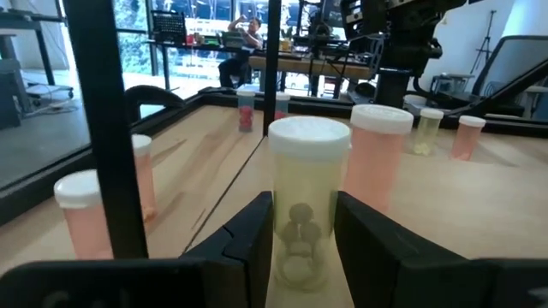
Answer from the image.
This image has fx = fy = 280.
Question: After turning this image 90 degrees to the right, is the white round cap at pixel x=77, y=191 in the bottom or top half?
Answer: top

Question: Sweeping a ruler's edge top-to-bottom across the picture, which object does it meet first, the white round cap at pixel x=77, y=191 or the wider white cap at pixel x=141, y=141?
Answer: the wider white cap

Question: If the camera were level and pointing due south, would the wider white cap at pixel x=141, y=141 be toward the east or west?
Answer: east

